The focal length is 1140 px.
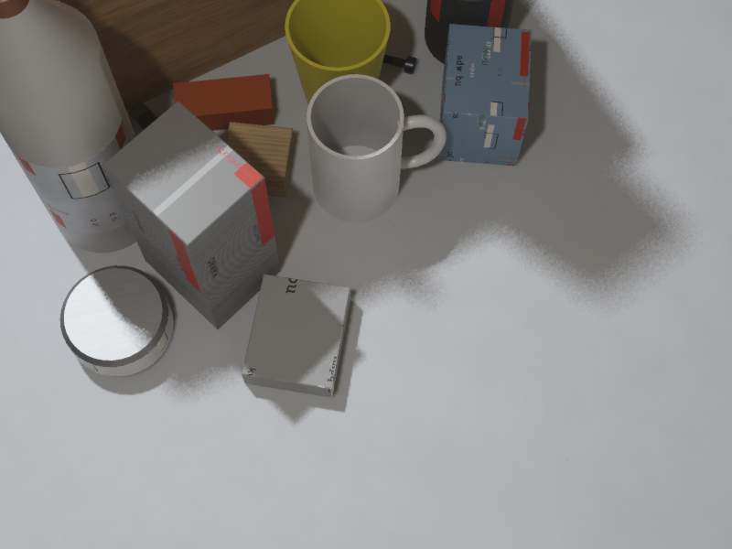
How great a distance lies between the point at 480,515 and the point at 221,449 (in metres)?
0.207

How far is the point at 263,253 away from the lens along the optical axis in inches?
34.89

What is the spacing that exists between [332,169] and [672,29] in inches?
14.56

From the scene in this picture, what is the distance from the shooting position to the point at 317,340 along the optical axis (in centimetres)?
89.4

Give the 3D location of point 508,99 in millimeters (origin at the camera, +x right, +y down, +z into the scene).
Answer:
(114, -141, 913)

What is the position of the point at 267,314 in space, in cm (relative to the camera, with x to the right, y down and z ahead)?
(-7.8, 3.2, 90.2)

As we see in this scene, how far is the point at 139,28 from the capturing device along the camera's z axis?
91.2 cm

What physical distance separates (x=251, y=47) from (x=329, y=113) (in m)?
0.143

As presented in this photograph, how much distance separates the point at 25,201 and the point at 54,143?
0.690ft

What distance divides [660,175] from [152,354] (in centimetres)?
45.5

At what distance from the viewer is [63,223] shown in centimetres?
90.7

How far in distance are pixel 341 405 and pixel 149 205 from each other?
0.773 feet

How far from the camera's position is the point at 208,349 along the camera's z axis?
36.20 inches

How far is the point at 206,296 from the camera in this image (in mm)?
853

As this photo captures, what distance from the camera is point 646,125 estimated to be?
3.272 ft

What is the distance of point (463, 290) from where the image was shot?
939 millimetres

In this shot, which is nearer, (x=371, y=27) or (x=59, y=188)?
(x=59, y=188)

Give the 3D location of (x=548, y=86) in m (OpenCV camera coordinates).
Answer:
(0.162, -0.167, 1.012)

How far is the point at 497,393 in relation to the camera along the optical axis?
90.7 centimetres

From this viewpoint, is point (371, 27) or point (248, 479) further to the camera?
point (371, 27)
